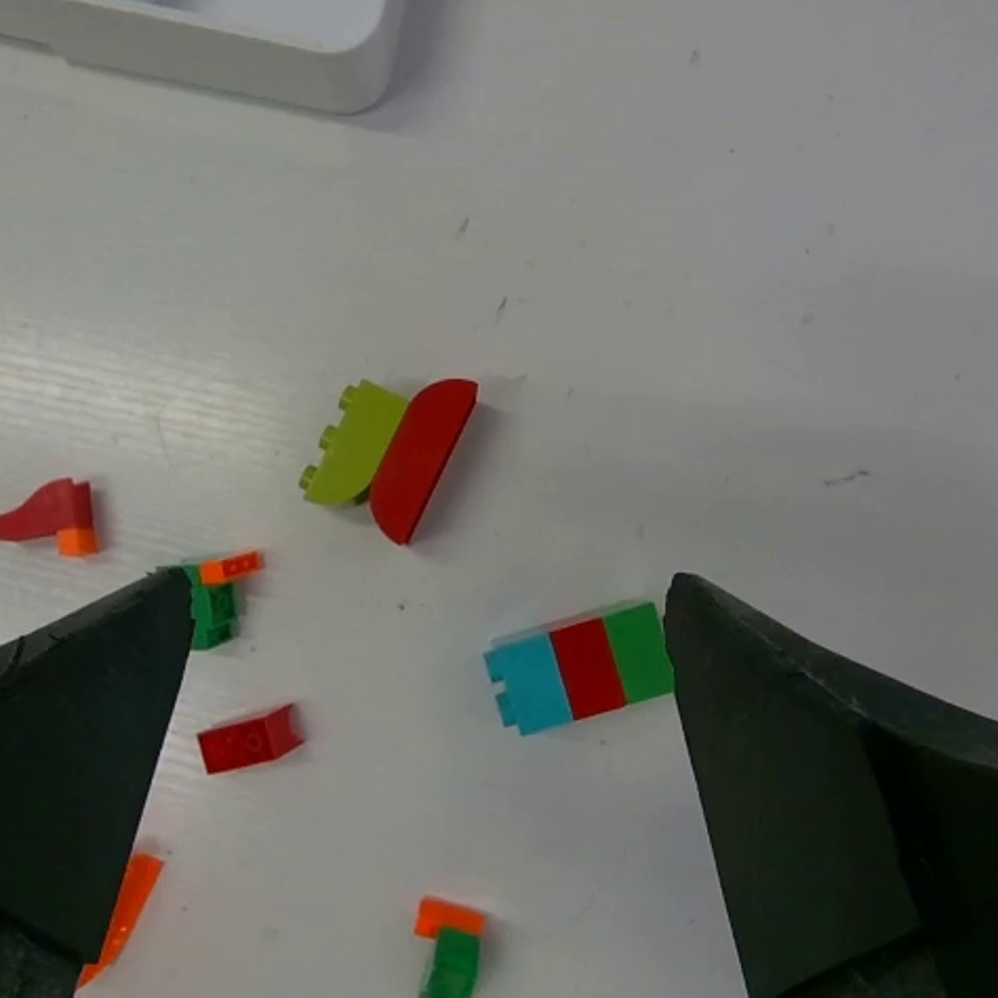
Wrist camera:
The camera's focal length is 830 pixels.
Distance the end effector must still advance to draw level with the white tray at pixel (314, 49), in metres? 0.226
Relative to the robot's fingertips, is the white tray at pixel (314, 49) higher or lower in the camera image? higher
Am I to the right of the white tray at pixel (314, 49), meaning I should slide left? yes
